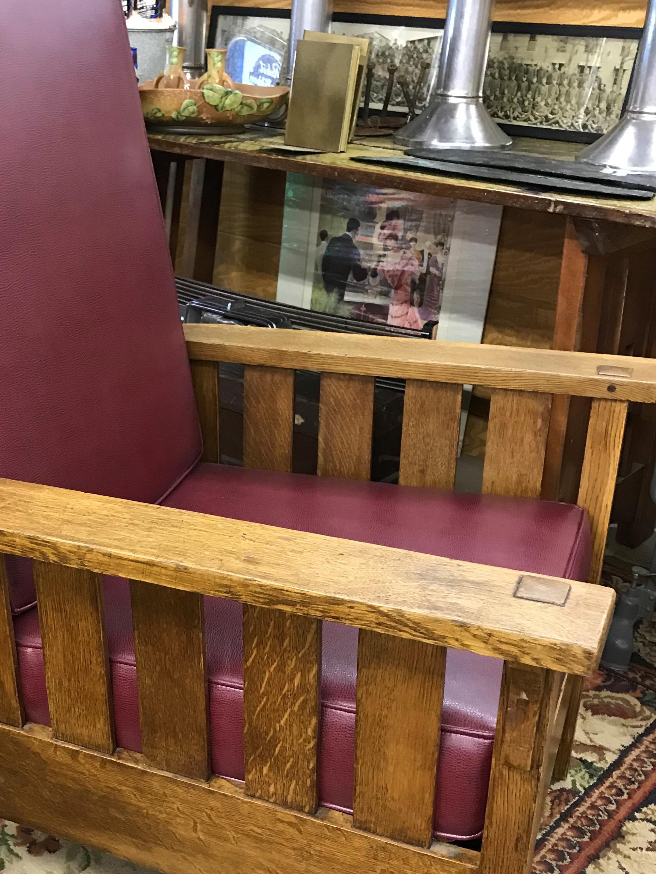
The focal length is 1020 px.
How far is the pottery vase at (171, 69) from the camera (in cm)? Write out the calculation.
Opposite edges: (171, 45), (171, 88)
Real span ~ 7.1 cm
Span in pixels = 88 - 45 = 43 px
Depth = focal length * real span / span in pixels = 1020 * 7.1 / 43 = 168.4 cm
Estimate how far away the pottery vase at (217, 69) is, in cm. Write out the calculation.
Opposite edges: (215, 48), (215, 85)
Real span ~ 6.0 cm
Span in pixels = 85 - 48 = 37 px
Depth = focal length * real span / span in pixels = 1020 * 6.0 / 37 = 165.4 cm
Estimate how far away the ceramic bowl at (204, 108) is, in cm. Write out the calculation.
Opposite edges: (140, 100), (285, 100)
Real span ~ 23.6 cm
Span in pixels = 285 - 140 = 145 px
Depth = focal length * real span / span in pixels = 1020 * 23.6 / 145 = 166.0 cm
